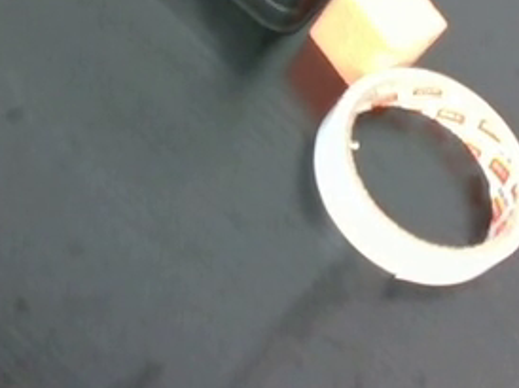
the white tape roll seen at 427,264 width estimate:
94 mm
